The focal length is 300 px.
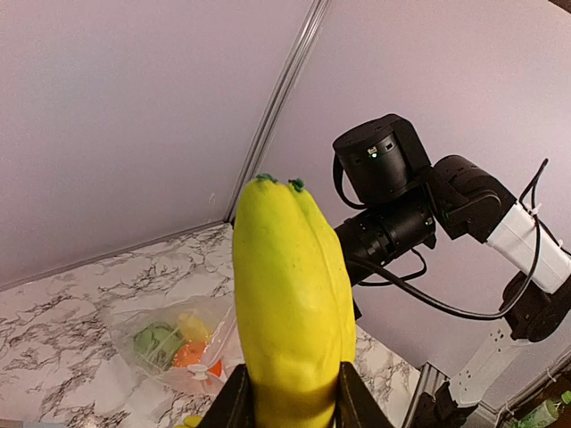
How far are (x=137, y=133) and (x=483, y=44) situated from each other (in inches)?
29.62

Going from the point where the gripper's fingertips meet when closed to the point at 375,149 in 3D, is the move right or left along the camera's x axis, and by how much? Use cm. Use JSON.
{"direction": "right", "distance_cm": 6.5}

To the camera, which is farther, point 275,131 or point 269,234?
point 275,131

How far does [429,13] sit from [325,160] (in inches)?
18.10

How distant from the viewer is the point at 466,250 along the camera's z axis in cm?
61.9

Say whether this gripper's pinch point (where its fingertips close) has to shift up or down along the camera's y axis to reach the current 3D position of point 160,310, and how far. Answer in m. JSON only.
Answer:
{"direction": "down", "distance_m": 0.117}

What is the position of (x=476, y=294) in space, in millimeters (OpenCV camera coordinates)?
(447, 180, 617)

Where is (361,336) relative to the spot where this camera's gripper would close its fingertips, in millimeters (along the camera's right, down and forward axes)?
(179, 244, 621)

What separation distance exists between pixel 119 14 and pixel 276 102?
49.0cm

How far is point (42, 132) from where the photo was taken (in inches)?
14.03

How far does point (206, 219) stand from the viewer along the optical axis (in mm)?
863

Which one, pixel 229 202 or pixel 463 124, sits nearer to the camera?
pixel 463 124

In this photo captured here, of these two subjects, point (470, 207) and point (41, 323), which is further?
point (41, 323)

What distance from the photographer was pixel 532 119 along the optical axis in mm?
473

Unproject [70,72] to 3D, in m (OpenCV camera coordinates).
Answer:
(-0.344, -0.230, 0.345)

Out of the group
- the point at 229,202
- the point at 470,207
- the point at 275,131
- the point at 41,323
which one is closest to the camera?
the point at 470,207

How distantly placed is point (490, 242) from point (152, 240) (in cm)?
71.8

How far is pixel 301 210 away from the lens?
80mm

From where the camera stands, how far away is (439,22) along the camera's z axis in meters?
0.529

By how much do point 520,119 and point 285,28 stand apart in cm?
59.1

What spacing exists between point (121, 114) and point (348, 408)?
0.569m

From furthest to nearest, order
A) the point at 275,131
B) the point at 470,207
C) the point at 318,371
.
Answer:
the point at 275,131
the point at 470,207
the point at 318,371

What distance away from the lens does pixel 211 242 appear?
797 mm

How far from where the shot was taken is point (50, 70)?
314 mm

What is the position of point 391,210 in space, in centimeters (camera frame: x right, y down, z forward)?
(9.0, -0.8, 26.1)

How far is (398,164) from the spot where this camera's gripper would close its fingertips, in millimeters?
194

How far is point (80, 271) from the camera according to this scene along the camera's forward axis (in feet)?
1.688
